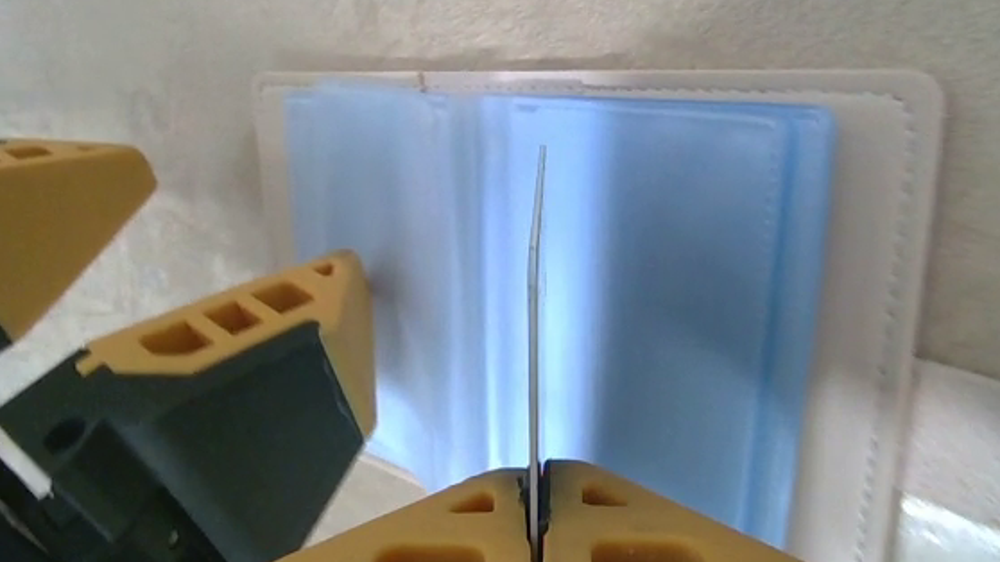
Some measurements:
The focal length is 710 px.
Question: lateral delta fingertips to the card holder located at (911,267)
Use centimeters. Roughly is fine.
Answer: Right by 5 centimetres

Question: What is the depth gap between the gripper fingertips and the card holder located at (911,267), along the approach direction only? Use centimeters. Roughly is fine.
Answer: 2 centimetres

Question: Gripper-frame vertical error to the card holder located at (911,267)? Use centimeters. Roughly is fine.
Answer: Up by 2 centimetres

